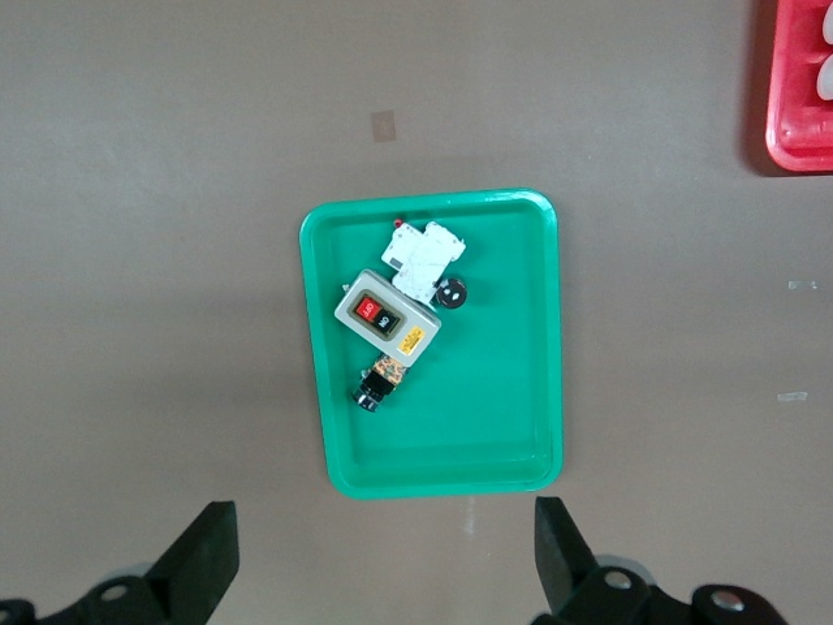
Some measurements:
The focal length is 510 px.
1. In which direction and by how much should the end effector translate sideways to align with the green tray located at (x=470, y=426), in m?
0.067 right
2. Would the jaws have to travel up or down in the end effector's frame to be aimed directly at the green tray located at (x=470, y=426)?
down
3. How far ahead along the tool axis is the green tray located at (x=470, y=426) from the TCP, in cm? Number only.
40.9
